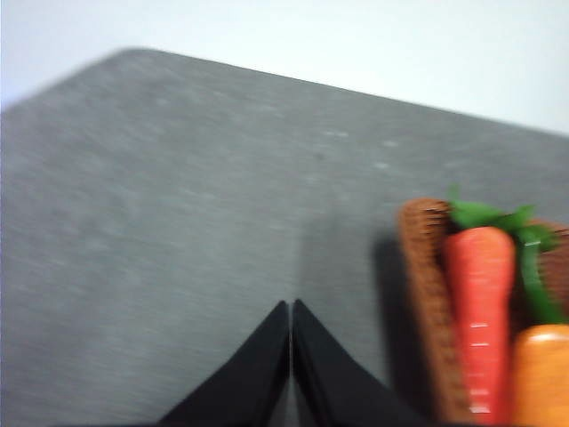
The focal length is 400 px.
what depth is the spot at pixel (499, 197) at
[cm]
roughly 48.1 cm

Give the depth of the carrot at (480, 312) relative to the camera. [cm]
roughly 24.0 cm

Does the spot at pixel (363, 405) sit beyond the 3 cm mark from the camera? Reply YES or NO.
YES

